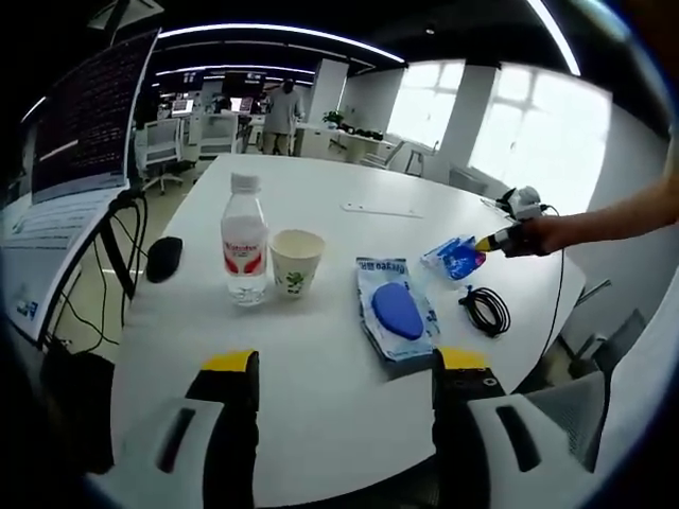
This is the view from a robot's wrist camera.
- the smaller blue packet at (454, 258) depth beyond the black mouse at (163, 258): 18.2 centimeters
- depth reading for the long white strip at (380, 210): 67.0 centimeters
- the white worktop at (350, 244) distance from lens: 47.4 centimeters
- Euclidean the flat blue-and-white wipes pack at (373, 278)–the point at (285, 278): 15.9 centimeters
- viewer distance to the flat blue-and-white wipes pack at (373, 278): 38.1 centimeters
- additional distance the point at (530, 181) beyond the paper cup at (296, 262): 157.3 centimeters
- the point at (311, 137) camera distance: 291.9 centimeters
